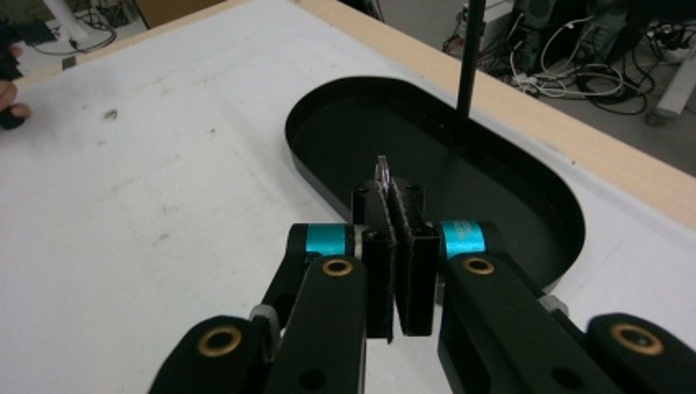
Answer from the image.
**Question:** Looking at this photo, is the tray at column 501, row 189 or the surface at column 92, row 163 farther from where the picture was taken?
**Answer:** The surface at column 92, row 163

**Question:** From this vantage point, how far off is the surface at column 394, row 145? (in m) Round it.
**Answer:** 0.38 meters

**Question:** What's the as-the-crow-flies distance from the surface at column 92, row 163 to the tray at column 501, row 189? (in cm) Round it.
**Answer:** 44 centimeters

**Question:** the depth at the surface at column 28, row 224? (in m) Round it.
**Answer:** 0.35 meters

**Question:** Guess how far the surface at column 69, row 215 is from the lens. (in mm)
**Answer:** 356 millimeters

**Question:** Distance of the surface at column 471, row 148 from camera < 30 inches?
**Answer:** Yes

